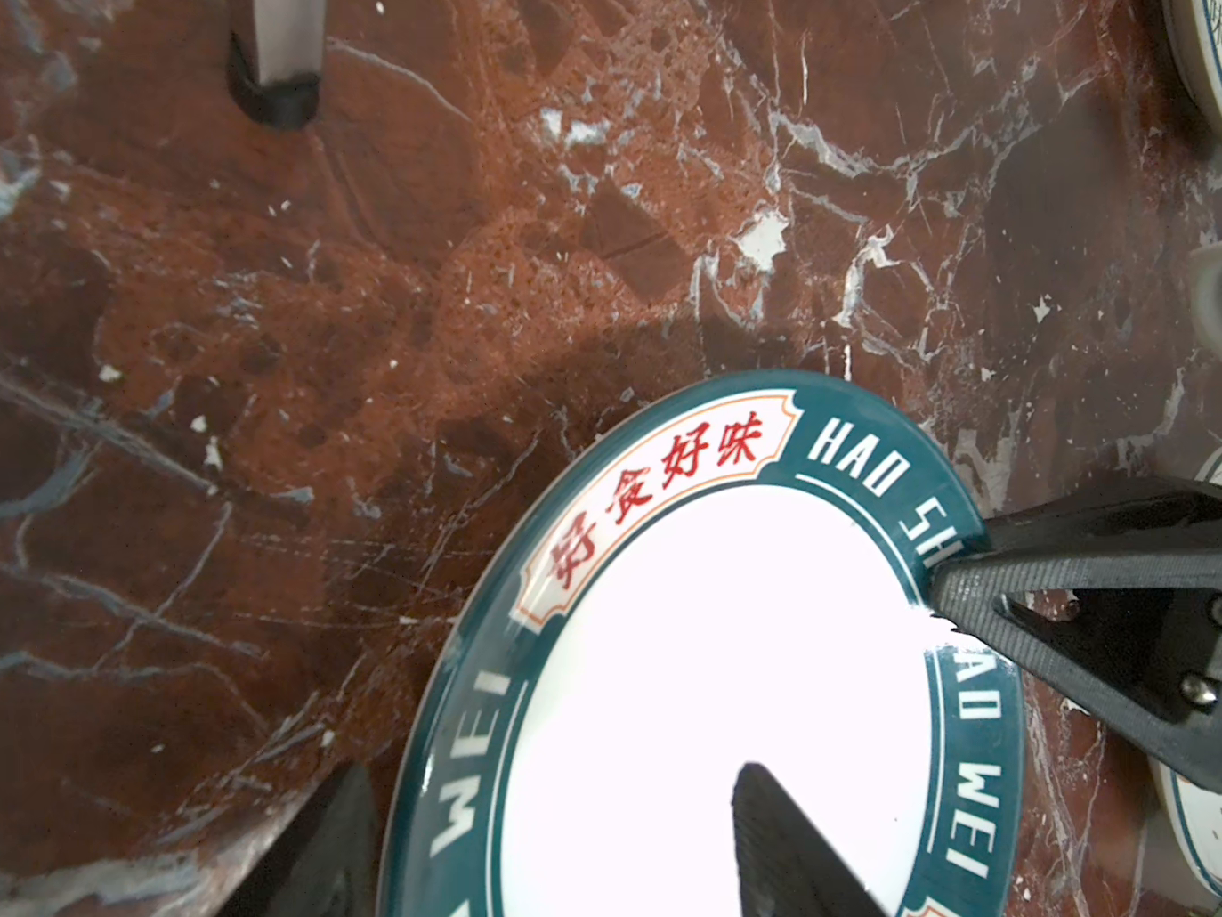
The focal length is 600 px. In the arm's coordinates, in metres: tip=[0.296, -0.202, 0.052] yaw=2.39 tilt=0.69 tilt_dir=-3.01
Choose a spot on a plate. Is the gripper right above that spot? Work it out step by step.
Plate: pixel (697, 626)
Where the gripper would land: (488, 740)
Gap right in the image ≈ 0.062 m
Gap up in the image ≈ 0.013 m
Image right, in the arm's axes = (cos(yaw), sin(yaw)) = (cos(2.39), sin(2.39)) = (-0.731, 0.683)
Image up, in the arm's axes = (-sin(yaw), cos(yaw)) = (-0.683, -0.731)
Move = gap right × image right + gap up × image up = 0.062 × (-0.731, 0.683) + 0.013 × (-0.683, -0.731) = (-0.054, 0.033) m
Goal = tip + move = (0.296, -0.202) + (-0.054, 0.033) = (0.242, -0.169) m
Length of the move = √((-0.054)² + 0.033²) = 0.063 m
Lined up (within 0.02 m)? 0.063 ≥ 0.02, so no
